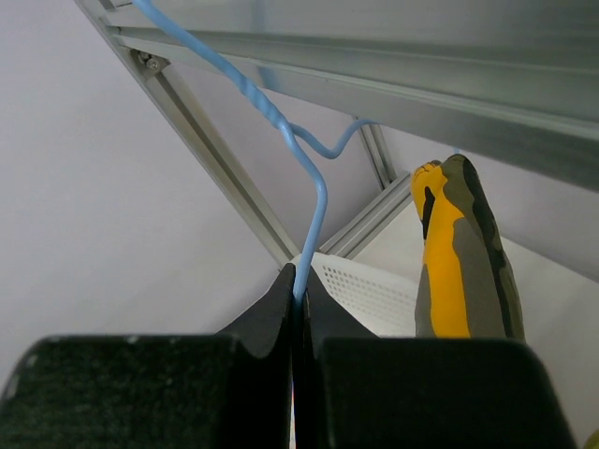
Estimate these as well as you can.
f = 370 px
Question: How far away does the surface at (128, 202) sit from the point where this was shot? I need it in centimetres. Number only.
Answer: 52.4

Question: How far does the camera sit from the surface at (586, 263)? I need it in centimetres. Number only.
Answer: 49.2

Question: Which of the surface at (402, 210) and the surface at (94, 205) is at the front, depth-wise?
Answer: surface at (94, 205)

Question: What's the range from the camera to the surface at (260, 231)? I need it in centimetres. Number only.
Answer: 55.5

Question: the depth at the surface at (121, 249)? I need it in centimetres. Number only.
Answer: 55.0

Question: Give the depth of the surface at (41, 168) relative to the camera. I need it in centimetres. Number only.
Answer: 45.0

